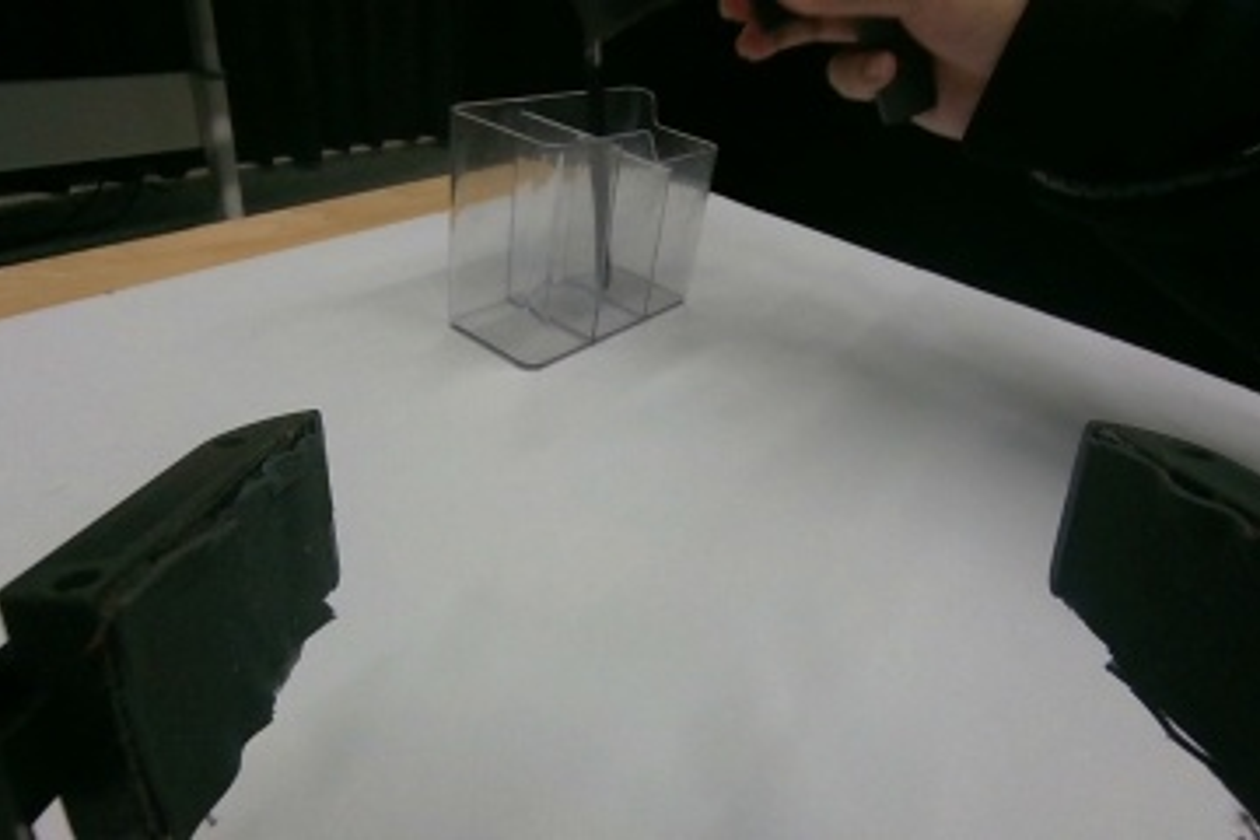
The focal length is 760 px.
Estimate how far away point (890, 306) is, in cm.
46.6
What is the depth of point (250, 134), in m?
2.16
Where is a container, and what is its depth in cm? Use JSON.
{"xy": [551, 288], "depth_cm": 33.0}
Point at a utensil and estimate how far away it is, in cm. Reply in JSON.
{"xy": [596, 194], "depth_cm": 32.0}
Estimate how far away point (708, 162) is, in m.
0.38
